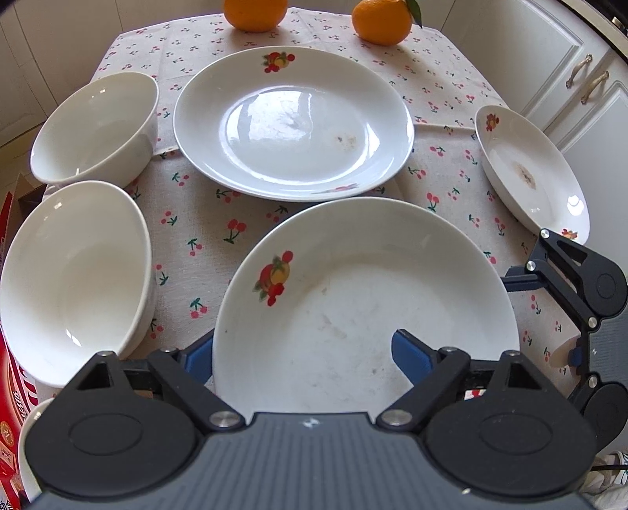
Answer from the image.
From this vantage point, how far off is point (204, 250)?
Depth: 7.1 in.

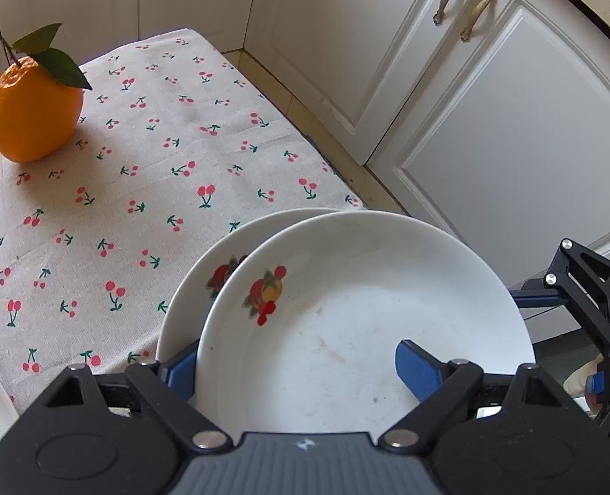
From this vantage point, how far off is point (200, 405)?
Depth: 4.5 in.

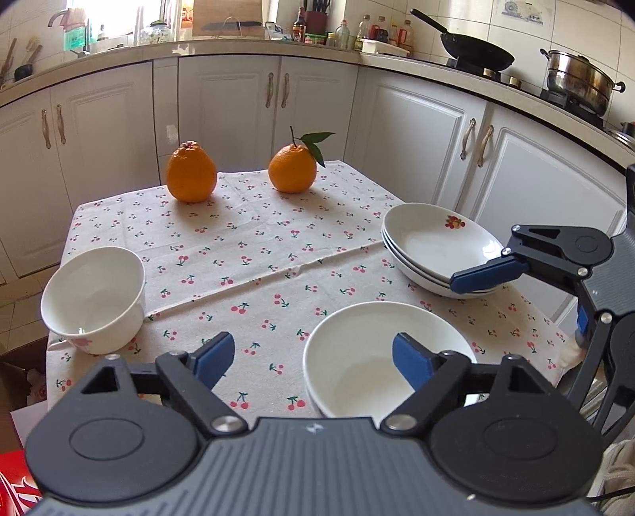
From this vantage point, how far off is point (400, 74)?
Depth: 36.2 in.

